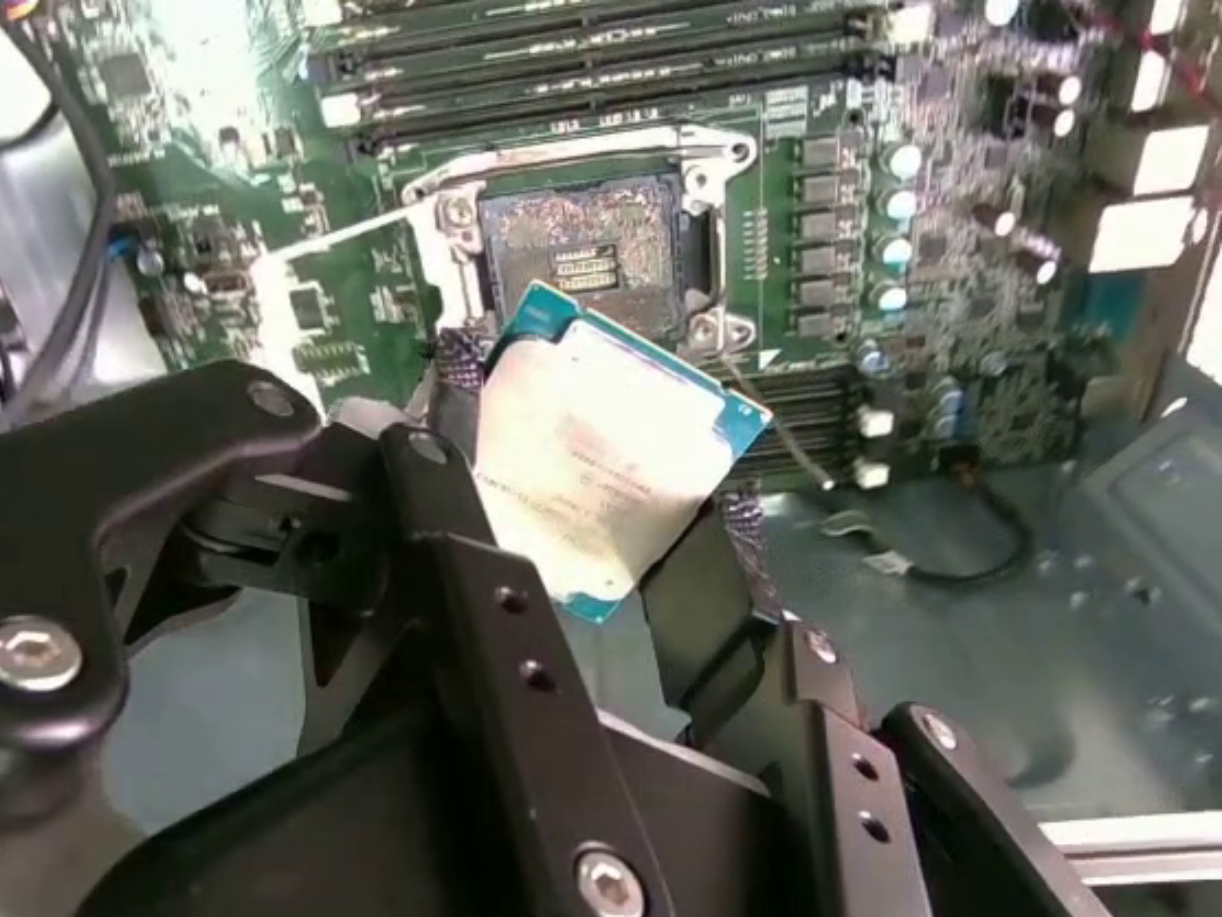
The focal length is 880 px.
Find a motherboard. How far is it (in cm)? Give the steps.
Location: (882, 210)
Endpoints: (124, 244), (1187, 244)
Size in pixels = 1187 - 124 = 1063 px
Real size ~ 30.3 cm
Distance = focal length * real size / size in pixels = 880 * 30.3 / 1063 = 25.1 cm
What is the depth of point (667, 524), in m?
0.151
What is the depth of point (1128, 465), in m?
0.244
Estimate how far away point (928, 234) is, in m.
0.260
